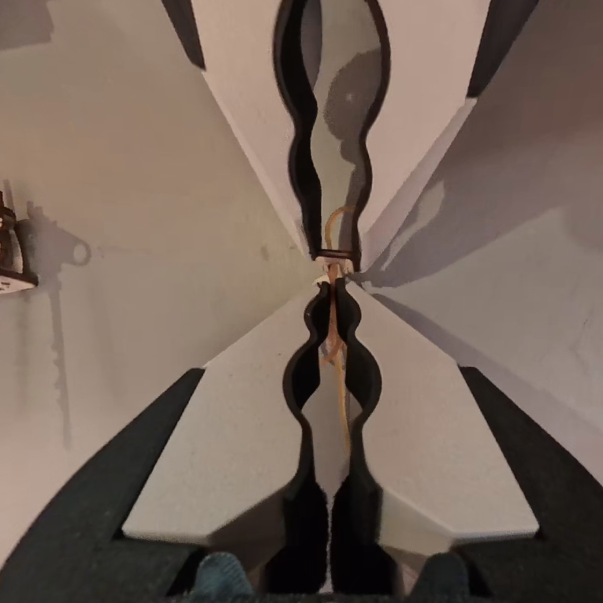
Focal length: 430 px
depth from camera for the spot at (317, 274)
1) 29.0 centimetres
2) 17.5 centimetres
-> 2
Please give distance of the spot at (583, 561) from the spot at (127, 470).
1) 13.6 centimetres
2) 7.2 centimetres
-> 2
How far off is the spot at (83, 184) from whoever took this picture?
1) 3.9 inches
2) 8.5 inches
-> 2
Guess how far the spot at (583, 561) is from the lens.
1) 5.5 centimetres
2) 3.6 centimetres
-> 1
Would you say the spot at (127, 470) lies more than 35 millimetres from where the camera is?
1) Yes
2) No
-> 1
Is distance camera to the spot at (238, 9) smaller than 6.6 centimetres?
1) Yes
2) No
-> 2
